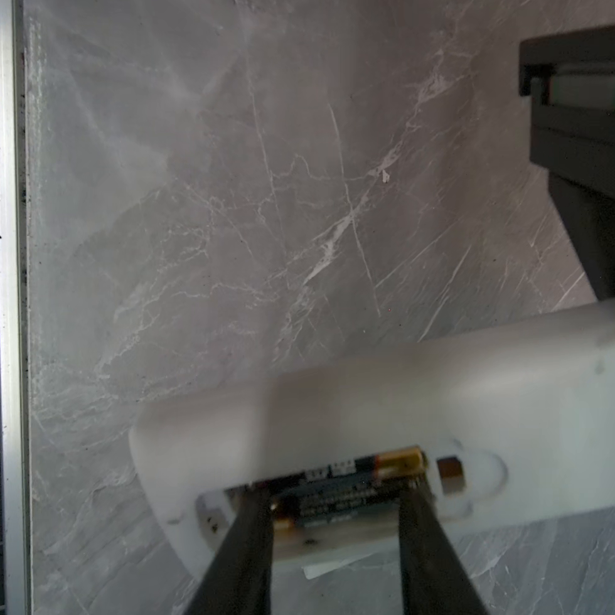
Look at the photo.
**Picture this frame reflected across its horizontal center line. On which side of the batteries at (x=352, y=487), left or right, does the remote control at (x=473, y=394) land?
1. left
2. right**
2.

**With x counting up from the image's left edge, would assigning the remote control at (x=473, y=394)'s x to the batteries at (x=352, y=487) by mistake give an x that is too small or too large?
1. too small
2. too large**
2.

